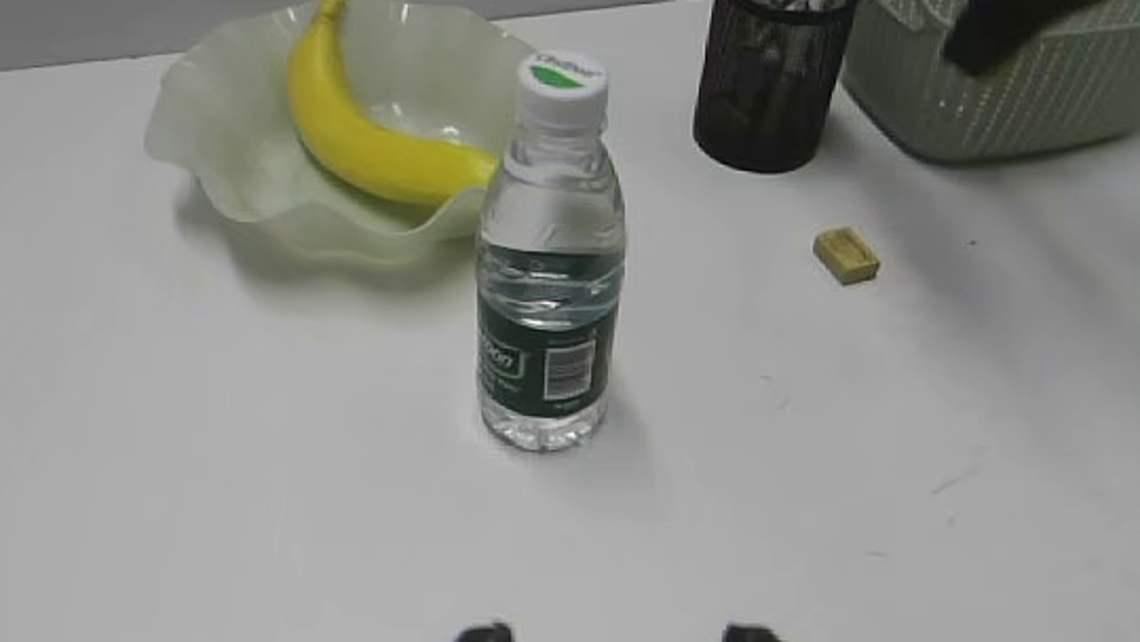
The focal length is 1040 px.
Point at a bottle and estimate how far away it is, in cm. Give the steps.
Location: (552, 229)
Edge pixels: (478, 252), (623, 252)
Span in pixels = 623 − 478 = 145 px
Actual span ≈ 5.5 cm
Distance = focal length × actual span / span in pixels = 1040 × 5.5 / 145 = 39.4 cm
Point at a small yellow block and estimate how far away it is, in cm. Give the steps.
Location: (841, 248)
Edge pixels: (826, 230), (867, 279)
Span in pixels = √((867 − 826)² + (279 − 230)²) = 64 px
Actual span ≈ 3.6 cm
Distance = focal length × actual span / span in pixels = 1040 × 3.6 / 64 = 58.5 cm
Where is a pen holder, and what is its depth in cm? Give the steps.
Location: (771, 58)
Edge pixels: (707, 50), (838, 71)
Span in pixels = √((838 − 707)² + (71 − 50)²) = 133 px
Actual span ≈ 7.4 cm
Distance = focal length × actual span / span in pixels = 1040 × 7.4 / 133 = 57.9 cm
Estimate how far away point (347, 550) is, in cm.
41.8
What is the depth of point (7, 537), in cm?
40.9
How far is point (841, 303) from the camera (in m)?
0.54
